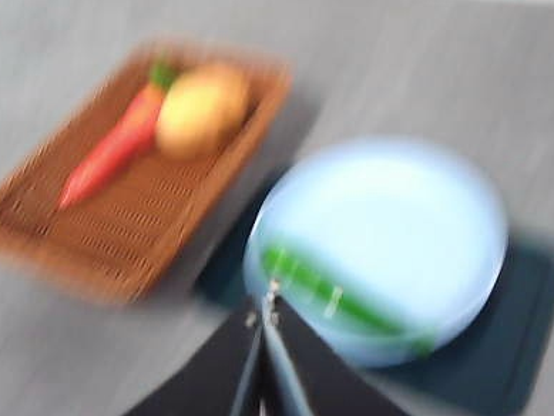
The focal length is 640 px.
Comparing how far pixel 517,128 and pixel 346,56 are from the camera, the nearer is pixel 517,128.
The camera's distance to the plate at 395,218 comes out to 54 centimetres.
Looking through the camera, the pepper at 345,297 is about 50 centimetres away.
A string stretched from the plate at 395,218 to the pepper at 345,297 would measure 9 centimetres.
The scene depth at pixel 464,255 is 50 centimetres.
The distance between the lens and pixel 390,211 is 55 centimetres.
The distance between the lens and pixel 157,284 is 54 centimetres.
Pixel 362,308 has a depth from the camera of 49 centimetres.
